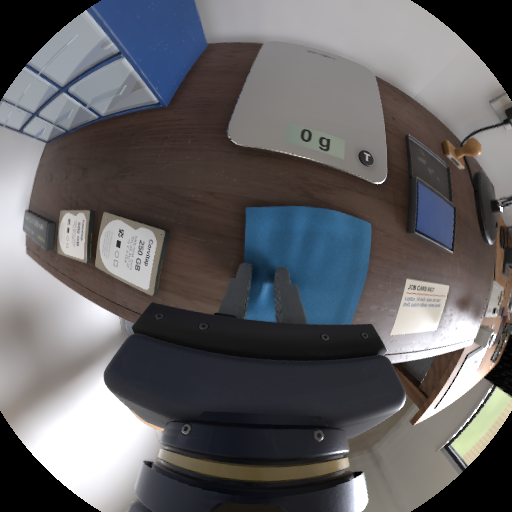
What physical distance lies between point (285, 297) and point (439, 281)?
258 millimetres

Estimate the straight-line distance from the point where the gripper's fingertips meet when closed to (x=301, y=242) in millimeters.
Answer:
46

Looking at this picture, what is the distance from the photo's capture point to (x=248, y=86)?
0.440ft

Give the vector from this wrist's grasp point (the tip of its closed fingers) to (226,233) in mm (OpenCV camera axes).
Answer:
(-34, -38, 3)

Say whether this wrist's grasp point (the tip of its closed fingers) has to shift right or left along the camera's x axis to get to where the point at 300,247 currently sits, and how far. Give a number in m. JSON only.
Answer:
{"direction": "right", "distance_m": 0.034}

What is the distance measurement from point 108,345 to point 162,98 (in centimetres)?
103.9

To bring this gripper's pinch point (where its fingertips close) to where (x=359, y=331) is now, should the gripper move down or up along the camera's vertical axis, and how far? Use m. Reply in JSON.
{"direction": "down", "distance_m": 0.018}

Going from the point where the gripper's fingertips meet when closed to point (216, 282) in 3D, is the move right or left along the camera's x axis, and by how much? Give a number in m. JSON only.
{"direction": "left", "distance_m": 0.045}

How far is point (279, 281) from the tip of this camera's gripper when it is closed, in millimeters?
31

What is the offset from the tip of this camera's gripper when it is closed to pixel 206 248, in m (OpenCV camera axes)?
(-0.054, -0.024, 0.005)

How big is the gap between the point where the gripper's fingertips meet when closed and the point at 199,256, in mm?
63

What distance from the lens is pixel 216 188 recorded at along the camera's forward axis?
0.533 feet

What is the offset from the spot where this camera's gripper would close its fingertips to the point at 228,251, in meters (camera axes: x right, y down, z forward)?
(-0.032, -0.021, 0.005)

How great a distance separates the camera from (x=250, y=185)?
16.2 centimetres

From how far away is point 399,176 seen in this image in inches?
6.15

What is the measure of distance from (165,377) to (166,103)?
0.26 m

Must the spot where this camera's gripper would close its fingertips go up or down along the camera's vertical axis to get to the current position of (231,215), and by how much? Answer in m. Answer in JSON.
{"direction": "up", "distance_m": 0.055}

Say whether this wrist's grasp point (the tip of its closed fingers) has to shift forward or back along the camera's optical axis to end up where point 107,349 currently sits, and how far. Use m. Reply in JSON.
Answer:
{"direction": "forward", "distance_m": 0.451}

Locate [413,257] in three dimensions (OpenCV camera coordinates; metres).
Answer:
(0.196, 0.002, 0.164)

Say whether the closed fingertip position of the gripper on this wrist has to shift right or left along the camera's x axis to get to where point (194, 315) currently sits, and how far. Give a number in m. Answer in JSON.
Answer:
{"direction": "left", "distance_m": 0.033}
